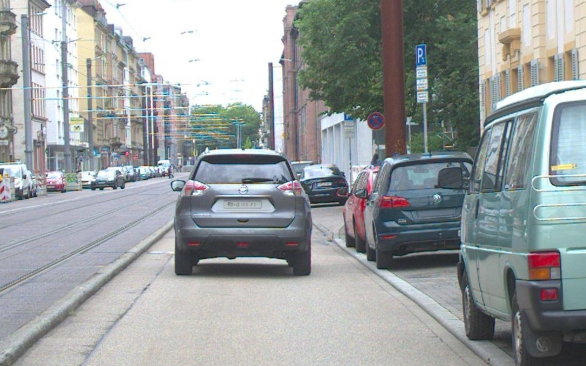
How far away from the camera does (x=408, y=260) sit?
93.5ft

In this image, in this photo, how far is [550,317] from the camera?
1308 centimetres

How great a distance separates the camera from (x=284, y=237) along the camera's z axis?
25.8 meters

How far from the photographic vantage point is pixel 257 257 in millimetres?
26141

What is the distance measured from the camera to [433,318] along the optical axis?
65.0 ft

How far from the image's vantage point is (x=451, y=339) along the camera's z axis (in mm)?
17625

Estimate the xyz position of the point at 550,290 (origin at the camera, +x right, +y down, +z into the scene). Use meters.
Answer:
(1.65, 0.68, 13.04)

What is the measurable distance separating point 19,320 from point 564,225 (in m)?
6.70

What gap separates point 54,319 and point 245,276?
29.1 ft

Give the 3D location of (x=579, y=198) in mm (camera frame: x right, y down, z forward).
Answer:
(1833, 96, 13031)

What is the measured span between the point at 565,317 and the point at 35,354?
14.9 ft

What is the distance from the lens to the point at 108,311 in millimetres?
20504

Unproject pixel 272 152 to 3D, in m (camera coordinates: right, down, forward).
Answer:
(-0.27, -0.40, 26.79)

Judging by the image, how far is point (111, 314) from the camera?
2026 cm

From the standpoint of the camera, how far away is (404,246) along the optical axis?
2823cm

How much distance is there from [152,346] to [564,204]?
4.88 m
